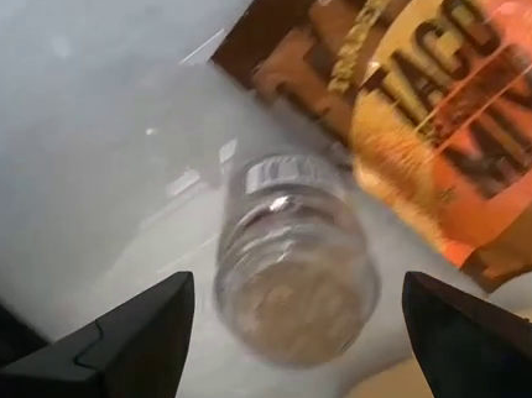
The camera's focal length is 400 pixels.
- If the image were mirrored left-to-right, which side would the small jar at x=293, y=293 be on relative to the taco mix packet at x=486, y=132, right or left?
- right
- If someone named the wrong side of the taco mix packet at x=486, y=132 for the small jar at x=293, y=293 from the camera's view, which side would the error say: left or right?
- right
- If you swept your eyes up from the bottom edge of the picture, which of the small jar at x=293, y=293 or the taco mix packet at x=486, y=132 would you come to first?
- the small jar
